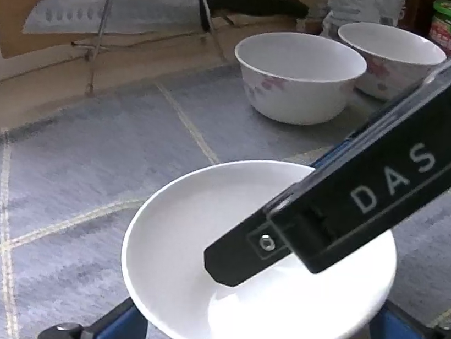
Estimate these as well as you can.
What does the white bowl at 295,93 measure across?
8.7 cm
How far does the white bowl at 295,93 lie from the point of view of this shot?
29.4 cm
